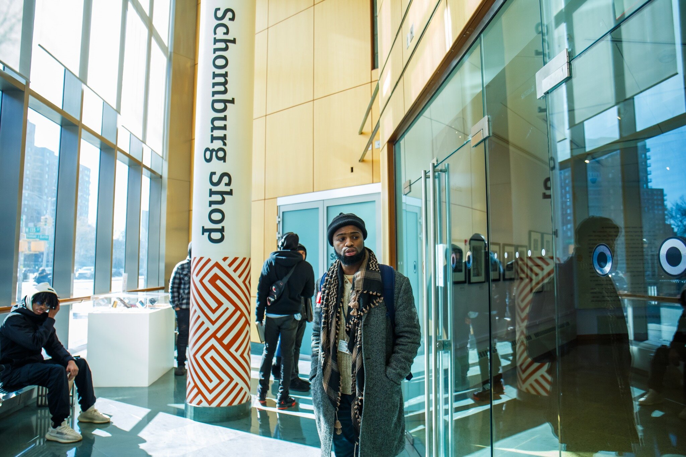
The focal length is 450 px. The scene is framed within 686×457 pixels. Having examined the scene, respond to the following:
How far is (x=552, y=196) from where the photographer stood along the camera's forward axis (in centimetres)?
150

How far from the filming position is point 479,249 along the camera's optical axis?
2236 mm

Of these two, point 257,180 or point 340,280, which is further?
point 257,180

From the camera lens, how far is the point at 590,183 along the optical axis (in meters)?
1.29

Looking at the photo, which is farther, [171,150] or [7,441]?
[171,150]

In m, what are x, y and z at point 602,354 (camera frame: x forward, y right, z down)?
(1.24, 0.71, 0.34)

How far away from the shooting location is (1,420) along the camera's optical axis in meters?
4.15

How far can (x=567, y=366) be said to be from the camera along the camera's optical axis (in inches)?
55.2

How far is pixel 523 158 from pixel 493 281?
1.97 ft

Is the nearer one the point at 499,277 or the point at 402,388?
the point at 499,277

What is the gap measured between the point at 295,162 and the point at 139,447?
533 centimetres

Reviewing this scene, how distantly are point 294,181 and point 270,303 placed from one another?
369 cm

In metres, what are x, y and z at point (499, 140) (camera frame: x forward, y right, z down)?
(1.99, 0.69, -0.39)

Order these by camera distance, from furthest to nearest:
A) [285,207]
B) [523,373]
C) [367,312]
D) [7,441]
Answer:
[285,207] > [7,441] > [367,312] > [523,373]

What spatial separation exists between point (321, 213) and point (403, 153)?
3.52 metres

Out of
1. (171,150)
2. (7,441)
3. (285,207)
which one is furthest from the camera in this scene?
(171,150)

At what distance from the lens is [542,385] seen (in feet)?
5.16

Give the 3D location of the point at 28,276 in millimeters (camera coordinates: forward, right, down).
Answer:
(5531, -3830, 580)

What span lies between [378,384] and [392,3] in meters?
3.65

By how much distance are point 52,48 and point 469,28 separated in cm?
556

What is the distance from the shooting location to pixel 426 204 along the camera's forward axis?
2.86 m

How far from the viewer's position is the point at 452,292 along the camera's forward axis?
258cm

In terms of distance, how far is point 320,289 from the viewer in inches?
93.9
